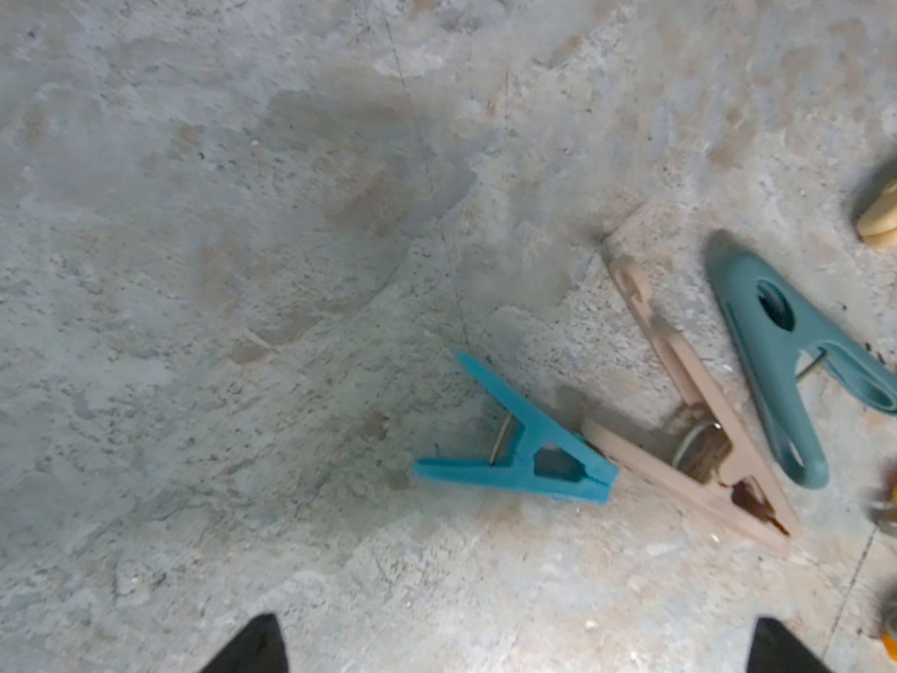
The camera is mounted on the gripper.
If tape were laid horizontally from the left edge of the picture, which would it reach only using more tape, the teal clothespin at (782, 330) or the blue clothespin at (542, 462)?
A) the teal clothespin
B) the blue clothespin
Answer: A
Which way, left or right in the image, would the blue clothespin at (542, 462) be shoved if the teal clothespin at (782, 330) were pushed straight into it?
A) right
B) left
Answer: B
Plotting raw top-origin pixel (x, y) centers on a standard y-up chart, which point sits nearer the chart's bottom, the teal clothespin at (782, 330) or the blue clothespin at (542, 462)?
A) the blue clothespin
B) the teal clothespin
Answer: B
If a scanner read this picture from top to bottom, which of the blue clothespin at (542, 462) or the teal clothespin at (782, 330) would get scanned last?
A) the blue clothespin
B) the teal clothespin
Answer: A
